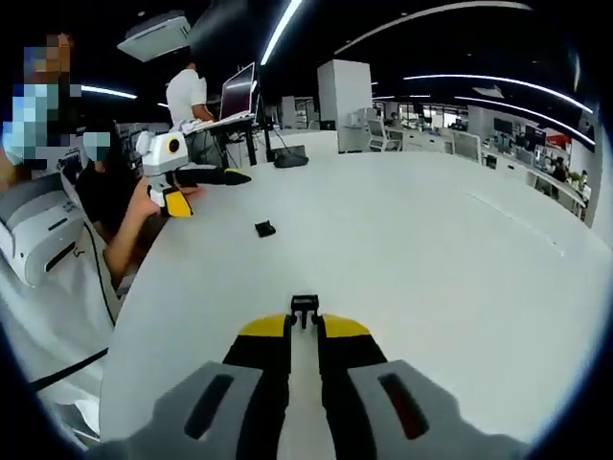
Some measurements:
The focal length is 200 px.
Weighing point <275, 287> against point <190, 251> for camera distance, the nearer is point <275, 287>.
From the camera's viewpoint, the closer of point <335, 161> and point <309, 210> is point <309, 210>.
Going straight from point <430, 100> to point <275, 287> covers 609.3 cm.
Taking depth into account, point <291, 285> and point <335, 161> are 51.5 cm apart.
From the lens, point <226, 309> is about 14.6 cm away.
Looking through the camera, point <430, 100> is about 382.1 cm away.
